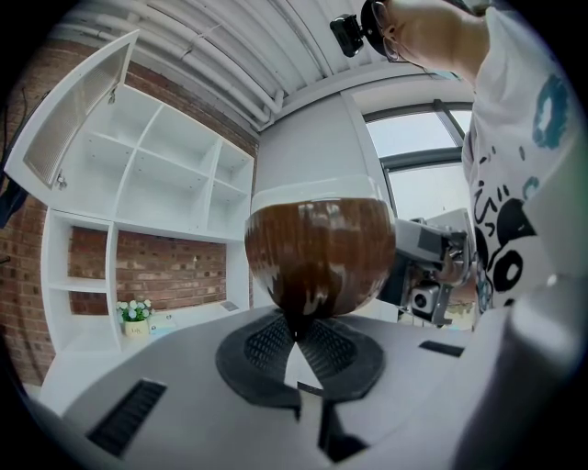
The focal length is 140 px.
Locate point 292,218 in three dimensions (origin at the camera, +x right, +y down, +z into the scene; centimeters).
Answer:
(0.0, -0.8, 7.2)

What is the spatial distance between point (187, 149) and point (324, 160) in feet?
3.380

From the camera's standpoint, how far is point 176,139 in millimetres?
641

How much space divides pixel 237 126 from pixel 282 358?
182.0 centimetres

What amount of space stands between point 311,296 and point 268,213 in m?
0.054

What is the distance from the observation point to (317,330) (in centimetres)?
8.2

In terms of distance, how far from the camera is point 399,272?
0.145m

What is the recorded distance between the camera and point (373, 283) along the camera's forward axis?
0.078m

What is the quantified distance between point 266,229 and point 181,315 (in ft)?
3.090

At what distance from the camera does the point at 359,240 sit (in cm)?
6.9

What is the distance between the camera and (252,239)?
0.089 meters

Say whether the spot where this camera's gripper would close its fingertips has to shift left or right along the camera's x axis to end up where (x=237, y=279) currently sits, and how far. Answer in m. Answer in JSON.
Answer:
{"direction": "left", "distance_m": 0.384}

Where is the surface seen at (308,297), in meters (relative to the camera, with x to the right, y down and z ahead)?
(0.009, 0.038, 0.079)

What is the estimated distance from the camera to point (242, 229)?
896 mm

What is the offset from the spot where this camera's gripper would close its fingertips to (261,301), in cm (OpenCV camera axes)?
(-28.8, 54.4, 103.1)

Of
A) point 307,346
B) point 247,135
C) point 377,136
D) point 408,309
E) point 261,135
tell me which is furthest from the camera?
point 261,135

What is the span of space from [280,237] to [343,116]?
1.493 meters

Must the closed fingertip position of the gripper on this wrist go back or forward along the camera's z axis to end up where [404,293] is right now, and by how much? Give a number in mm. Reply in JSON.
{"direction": "forward", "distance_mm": 33}

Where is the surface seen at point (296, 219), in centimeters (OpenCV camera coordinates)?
(0.2, -0.7, 7.1)

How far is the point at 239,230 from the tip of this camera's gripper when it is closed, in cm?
88.3

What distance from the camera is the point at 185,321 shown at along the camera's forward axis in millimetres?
608

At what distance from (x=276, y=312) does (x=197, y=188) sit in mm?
934

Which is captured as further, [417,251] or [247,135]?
[247,135]

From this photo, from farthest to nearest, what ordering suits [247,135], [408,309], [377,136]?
[247,135] > [377,136] > [408,309]

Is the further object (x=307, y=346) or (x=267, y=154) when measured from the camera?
(x=267, y=154)

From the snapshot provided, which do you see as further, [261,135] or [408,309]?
[261,135]

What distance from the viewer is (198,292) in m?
0.809
